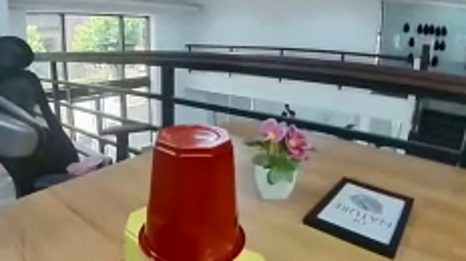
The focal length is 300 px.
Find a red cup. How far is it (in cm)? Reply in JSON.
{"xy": [193, 229], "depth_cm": 17.3}
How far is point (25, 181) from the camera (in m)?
1.044
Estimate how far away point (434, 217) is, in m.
0.470
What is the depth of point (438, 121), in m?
4.276
